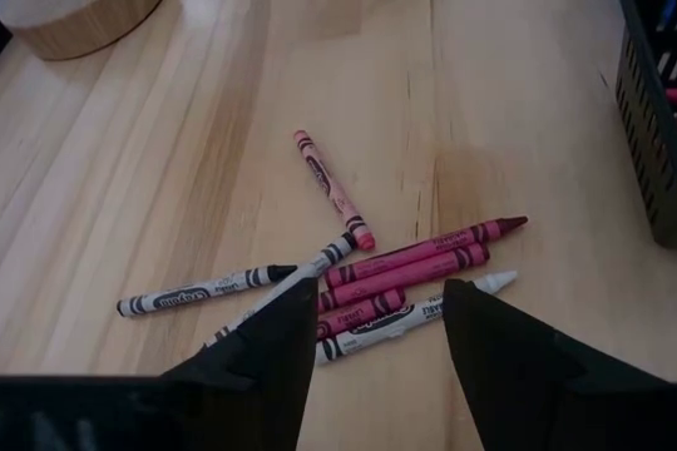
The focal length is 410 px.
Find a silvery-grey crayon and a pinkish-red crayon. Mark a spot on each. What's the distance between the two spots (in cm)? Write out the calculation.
Silvery-grey crayon: at (248, 279), depth: about 19.0 cm
Pinkish-red crayon: at (485, 232), depth: about 17.5 cm
Gap in the image plane: about 10.8 cm
Depth gap = 19.0 - 17.5 = 1.5 cm
Total distance = sqrt(gap in the image plane^2 + depth gap^2) = sqrt(10.8^2 + 1.5^2) = 10.9 cm
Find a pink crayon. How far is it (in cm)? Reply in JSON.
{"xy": [354, 223], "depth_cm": 19.2}
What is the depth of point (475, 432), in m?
0.146
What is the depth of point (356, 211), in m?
0.202
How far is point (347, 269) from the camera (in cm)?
18.0
